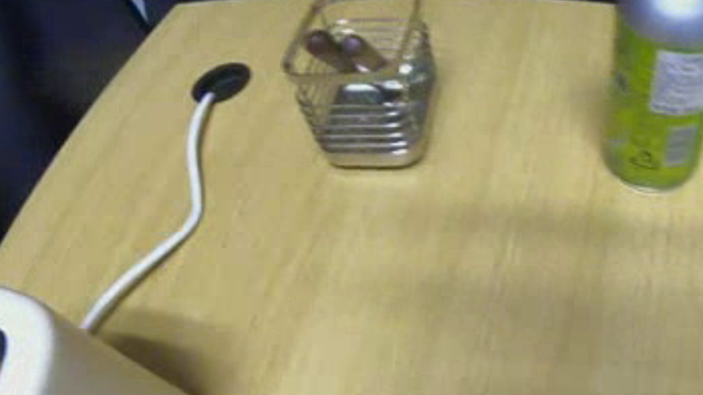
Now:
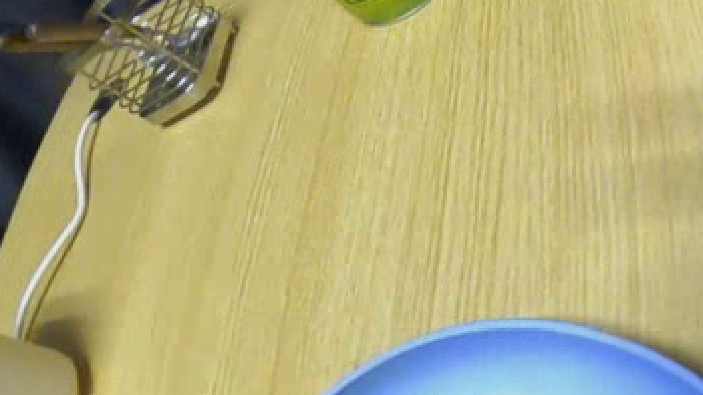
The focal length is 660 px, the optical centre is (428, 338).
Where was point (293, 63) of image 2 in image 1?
[526, 174]
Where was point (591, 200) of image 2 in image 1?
out of view
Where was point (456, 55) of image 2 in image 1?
out of view
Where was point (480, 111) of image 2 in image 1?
out of view
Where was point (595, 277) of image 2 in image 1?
out of view
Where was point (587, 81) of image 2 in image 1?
out of view
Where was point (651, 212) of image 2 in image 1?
out of view
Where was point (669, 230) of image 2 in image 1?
out of view
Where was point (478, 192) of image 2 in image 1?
out of view
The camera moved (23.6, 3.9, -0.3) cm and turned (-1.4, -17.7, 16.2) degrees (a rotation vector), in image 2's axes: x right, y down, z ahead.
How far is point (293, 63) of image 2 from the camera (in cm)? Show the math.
Same point in image 1: (526, 174)
Lens distortion: too large to triangulate
Estimated depth ≈ 38.8 cm
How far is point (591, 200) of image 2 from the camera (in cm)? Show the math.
Same point in image 1: out of view, so can't triangulate
Estimated depth ≈ 23.8 cm
